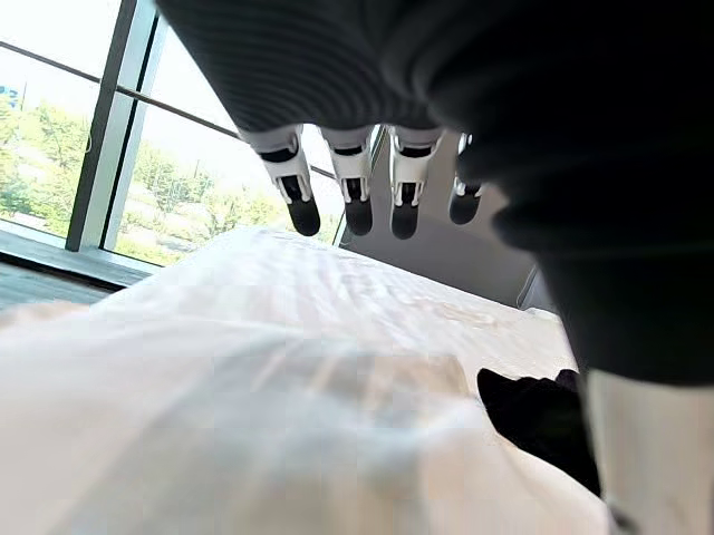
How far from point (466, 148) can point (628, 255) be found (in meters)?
0.031

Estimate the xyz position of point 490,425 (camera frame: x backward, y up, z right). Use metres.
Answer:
(-0.192, -0.084, 0.070)

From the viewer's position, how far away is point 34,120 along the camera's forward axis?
1.494 meters

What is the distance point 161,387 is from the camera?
161 millimetres

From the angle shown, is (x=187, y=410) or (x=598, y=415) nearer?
(x=598, y=415)

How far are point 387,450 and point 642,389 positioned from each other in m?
0.124

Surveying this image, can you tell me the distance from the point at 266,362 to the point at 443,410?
0.109 meters

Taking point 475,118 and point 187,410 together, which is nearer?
point 475,118

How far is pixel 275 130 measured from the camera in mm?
89

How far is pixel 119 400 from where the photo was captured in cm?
14.7

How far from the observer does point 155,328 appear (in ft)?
0.666

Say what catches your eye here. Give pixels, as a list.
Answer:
- plain grey wall (469, 240)

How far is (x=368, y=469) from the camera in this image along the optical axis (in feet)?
0.488

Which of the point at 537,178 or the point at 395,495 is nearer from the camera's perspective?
the point at 537,178

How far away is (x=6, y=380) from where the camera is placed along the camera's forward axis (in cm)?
13.7

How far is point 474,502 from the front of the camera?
0.469 feet

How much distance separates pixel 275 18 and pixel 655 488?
11.1 cm

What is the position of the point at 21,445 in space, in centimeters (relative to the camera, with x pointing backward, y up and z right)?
(-11.5, -5.8, -11.9)
